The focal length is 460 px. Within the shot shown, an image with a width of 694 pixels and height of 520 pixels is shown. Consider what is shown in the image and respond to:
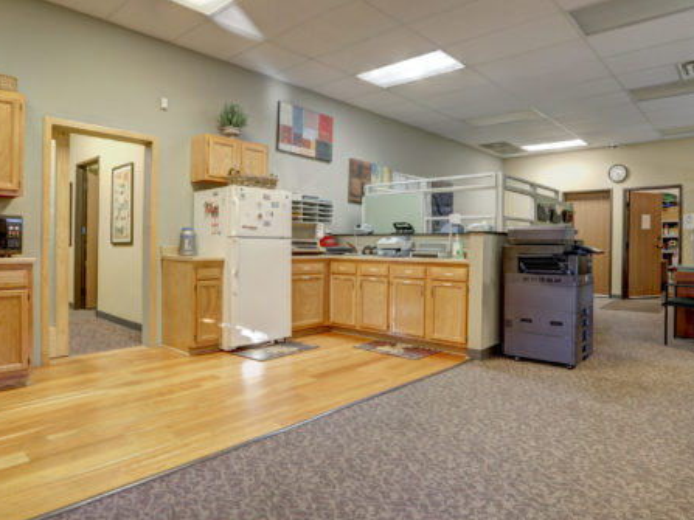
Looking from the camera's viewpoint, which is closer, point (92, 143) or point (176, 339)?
point (176, 339)

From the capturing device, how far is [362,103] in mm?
6344

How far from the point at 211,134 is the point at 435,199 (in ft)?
14.1

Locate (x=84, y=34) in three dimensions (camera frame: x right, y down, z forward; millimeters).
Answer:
(-2259, -1950, 4031)

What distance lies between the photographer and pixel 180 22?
4132 mm

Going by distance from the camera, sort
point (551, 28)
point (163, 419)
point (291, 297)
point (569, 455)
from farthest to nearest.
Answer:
point (291, 297) > point (551, 28) > point (163, 419) > point (569, 455)

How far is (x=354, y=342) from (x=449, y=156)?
191 inches

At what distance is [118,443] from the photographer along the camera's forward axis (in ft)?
7.96

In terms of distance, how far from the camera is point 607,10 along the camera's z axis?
12.2 ft

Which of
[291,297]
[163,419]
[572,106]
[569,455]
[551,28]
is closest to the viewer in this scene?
[569,455]

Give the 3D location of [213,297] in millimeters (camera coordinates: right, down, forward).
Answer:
(-1247, 347, 4383)

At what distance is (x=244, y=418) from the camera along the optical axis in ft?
9.02

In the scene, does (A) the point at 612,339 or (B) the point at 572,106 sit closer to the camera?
(A) the point at 612,339

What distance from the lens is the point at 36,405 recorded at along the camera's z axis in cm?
300

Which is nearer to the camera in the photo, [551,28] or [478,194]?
[551,28]

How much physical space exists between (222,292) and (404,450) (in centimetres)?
267

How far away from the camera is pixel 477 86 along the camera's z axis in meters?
5.57

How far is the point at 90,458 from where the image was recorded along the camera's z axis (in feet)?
7.42

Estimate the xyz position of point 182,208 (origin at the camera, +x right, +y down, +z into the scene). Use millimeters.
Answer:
(-1675, -529, 4765)

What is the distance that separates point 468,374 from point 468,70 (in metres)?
3.45

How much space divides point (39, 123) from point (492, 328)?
13.9ft

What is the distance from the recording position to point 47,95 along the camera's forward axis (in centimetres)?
385

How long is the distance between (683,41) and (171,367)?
18.3ft
